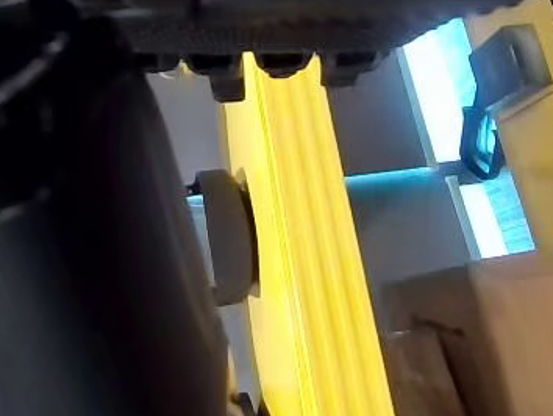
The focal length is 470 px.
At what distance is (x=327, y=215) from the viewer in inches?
10.73

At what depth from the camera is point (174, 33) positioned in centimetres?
6.8

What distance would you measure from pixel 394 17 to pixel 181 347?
5.6cm

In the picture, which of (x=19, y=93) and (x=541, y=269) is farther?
(x=541, y=269)

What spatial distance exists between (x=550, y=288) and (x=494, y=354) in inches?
3.47

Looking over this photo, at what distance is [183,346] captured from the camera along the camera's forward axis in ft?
0.23

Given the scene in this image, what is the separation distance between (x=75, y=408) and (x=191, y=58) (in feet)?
0.22

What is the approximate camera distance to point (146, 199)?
0.06m

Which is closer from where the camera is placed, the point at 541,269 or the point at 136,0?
the point at 136,0

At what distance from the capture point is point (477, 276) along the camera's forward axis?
0.49 meters

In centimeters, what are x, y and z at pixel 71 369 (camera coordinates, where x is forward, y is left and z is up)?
(5.8, 2.5, -2.0)

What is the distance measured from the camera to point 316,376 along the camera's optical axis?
259 millimetres

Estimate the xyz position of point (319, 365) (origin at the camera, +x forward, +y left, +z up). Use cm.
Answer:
(26.1, -2.1, -8.1)

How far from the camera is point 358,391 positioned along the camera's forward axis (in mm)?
262

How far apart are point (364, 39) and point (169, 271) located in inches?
1.84

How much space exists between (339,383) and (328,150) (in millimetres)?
124

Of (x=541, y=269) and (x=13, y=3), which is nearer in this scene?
(x=13, y=3)

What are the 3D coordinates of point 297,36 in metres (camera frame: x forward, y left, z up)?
(0.074, -0.003, 0.027)

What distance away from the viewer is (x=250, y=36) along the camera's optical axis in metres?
0.07

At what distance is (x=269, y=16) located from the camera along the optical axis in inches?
2.57

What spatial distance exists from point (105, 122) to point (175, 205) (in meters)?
0.02
